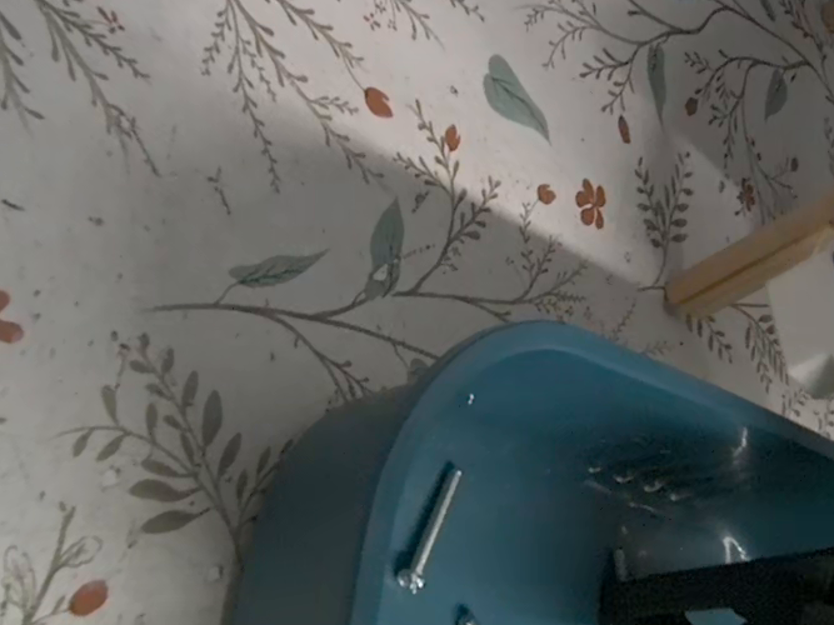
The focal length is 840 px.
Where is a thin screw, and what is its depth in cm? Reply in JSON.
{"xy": [414, 575], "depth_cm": 20.8}
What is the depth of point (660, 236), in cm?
30.9
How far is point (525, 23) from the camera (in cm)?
27.5
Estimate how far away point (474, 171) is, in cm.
25.1
